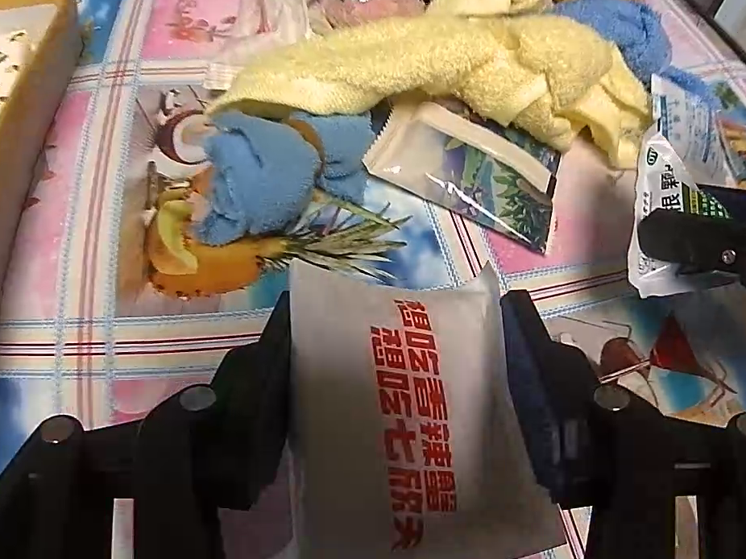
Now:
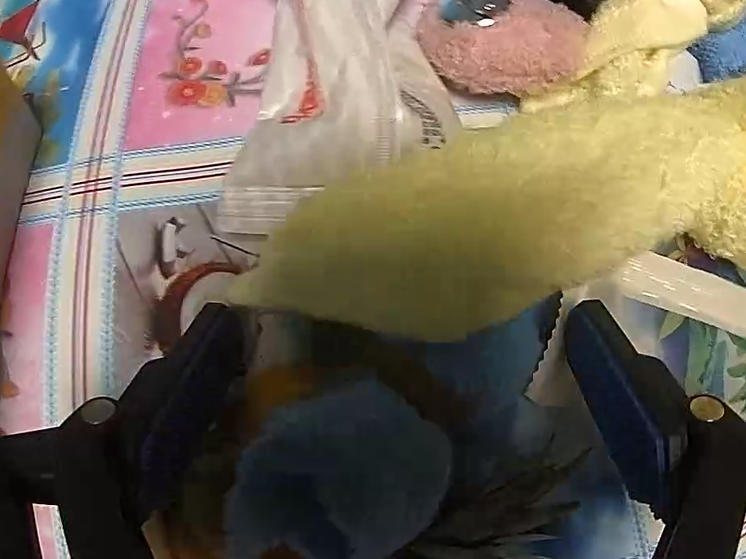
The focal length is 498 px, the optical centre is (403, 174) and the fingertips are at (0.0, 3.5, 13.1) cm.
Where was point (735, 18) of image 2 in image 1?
[536, 7]
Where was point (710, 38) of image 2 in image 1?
[511, 15]
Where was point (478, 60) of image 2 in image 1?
[355, 18]
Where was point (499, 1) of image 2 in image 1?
out of view
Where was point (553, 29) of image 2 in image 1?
[401, 4]
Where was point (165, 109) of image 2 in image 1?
[169, 40]
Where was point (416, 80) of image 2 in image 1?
[320, 28]
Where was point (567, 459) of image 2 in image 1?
[397, 218]
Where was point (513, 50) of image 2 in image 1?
[376, 13]
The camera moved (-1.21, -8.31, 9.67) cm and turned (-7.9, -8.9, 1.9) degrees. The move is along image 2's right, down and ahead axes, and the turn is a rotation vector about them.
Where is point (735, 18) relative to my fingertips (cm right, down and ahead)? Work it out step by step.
Same point in image 1: (536, 7)
Lens distortion: too large to triangulate
Depth by eye ~ 16.0 cm
Right of the camera ~ 13.3 cm
Down from the camera ~ -6.3 cm
From the fingertips = (right, down, depth) - fingertips = (13.3, -6.3, 16.0) - (0.0, 3.5, 13.1) = (13.3, -9.8, 2.9) cm
Is that point where the fingertips would close? no
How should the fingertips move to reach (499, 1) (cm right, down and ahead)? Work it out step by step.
Same point in image 1: out of view, so can't triangulate
Depth by eye ~ 15.1 cm
Right of the camera ~ 3.1 cm
Down from the camera ~ -5.6 cm
From the fingertips = (right, down, depth) - fingertips = (3.1, -5.6, 15.1) - (0.0, 3.5, 13.1) = (3.1, -9.1, 2.0) cm
Is that point where the fingertips would close? no
